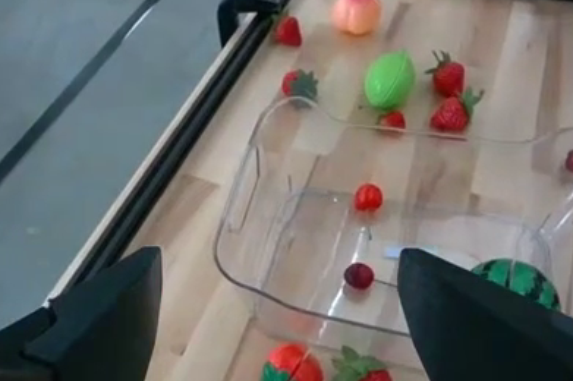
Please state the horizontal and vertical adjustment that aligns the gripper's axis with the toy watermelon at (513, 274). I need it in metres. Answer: right by 0.180m, down by 0.115m
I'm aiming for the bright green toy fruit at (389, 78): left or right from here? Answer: right
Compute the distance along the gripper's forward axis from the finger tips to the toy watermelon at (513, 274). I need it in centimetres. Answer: 19.1cm
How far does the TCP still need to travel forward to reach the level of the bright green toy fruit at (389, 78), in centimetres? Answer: 39.0cm
